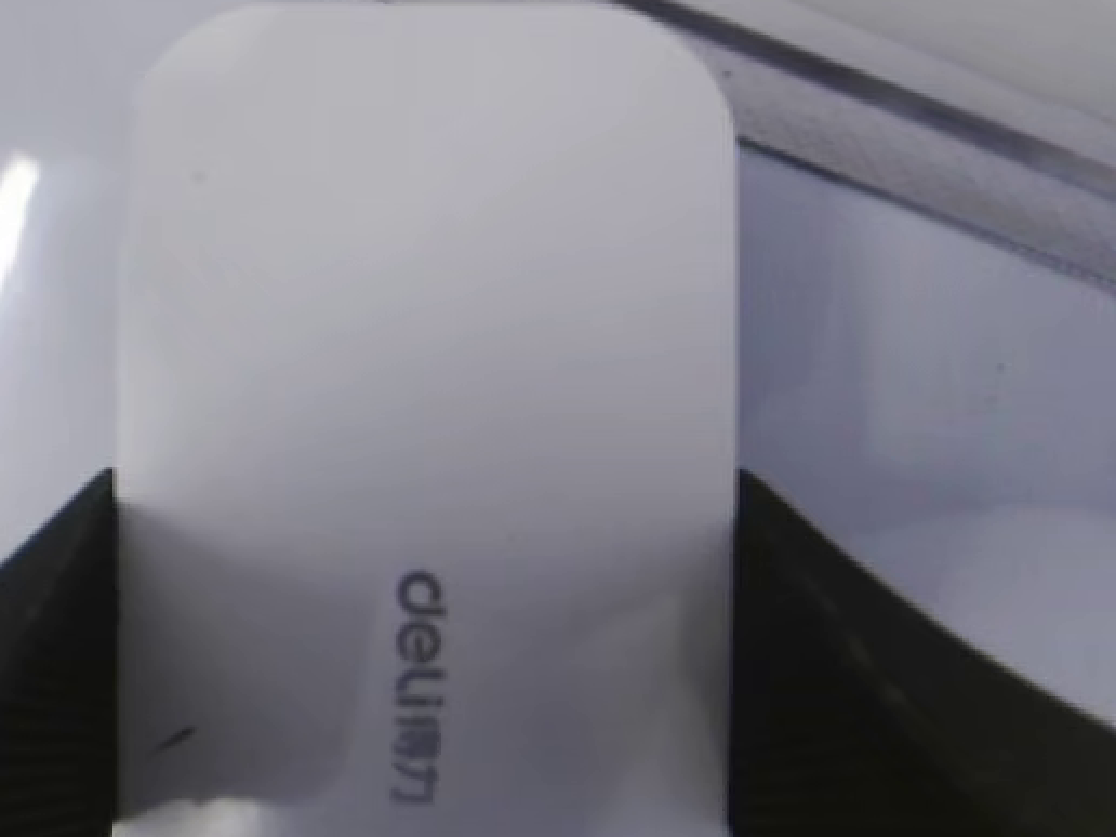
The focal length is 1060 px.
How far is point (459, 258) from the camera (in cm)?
10.3
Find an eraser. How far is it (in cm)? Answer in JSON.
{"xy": [431, 414], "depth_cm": 10.3}
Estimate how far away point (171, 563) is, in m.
0.103
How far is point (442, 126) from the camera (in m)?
0.103
